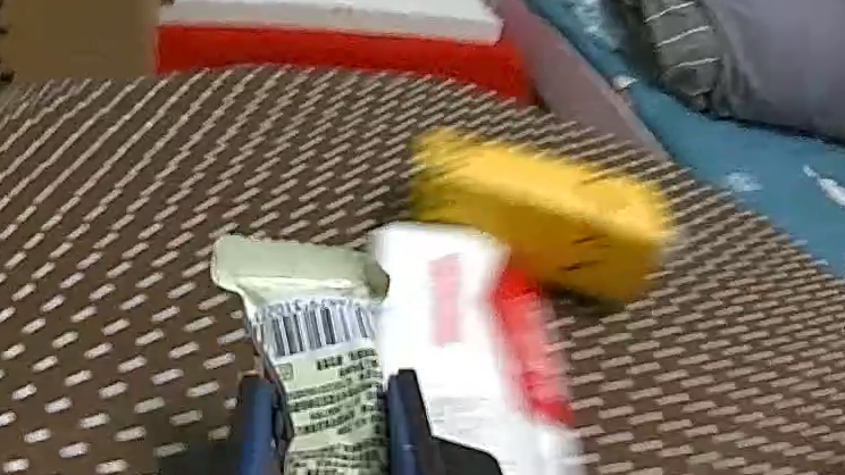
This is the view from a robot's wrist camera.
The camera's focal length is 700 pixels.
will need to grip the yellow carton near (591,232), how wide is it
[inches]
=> 1.6
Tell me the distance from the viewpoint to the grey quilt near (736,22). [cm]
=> 102.5
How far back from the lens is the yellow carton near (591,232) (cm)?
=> 22.8
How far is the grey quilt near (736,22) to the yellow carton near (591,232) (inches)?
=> 42.1
